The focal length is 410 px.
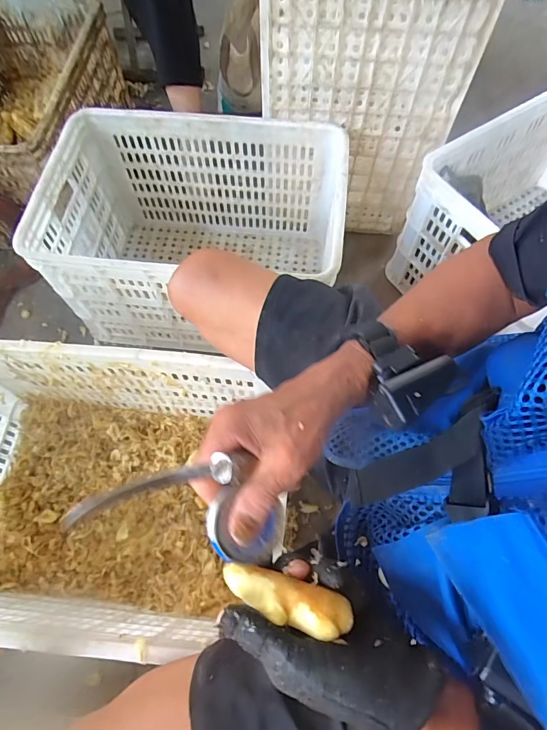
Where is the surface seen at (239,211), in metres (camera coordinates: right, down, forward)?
(-0.078, -0.348, 0.945)

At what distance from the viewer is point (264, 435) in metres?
0.27

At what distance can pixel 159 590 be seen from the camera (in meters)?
0.64

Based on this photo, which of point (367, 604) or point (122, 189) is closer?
point (367, 604)

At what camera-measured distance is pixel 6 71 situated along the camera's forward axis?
1.08 metres

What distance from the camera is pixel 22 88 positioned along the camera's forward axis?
1.10 metres

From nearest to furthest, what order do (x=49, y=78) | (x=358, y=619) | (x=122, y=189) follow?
(x=358, y=619) < (x=122, y=189) < (x=49, y=78)

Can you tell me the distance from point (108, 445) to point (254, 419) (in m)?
0.57

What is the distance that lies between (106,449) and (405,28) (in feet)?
2.74

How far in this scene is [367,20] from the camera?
0.63 meters

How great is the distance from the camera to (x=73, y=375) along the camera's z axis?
640 mm

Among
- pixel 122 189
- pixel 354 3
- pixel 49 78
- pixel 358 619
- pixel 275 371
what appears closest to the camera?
pixel 358 619

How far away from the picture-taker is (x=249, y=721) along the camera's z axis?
31.2cm

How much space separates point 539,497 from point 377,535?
136mm

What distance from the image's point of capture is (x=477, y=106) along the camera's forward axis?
1070 mm

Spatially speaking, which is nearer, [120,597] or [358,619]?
[358,619]

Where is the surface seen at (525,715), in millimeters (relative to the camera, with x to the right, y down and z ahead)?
(153, 214, 243)

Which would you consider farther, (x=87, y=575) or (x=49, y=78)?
(x=49, y=78)

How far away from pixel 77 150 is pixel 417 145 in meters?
0.64

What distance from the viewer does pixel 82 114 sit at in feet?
2.50

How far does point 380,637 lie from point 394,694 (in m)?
0.03

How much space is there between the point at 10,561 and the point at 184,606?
29.9cm

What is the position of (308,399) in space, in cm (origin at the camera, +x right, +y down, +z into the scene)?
(2.3, 2.4, 27.8)
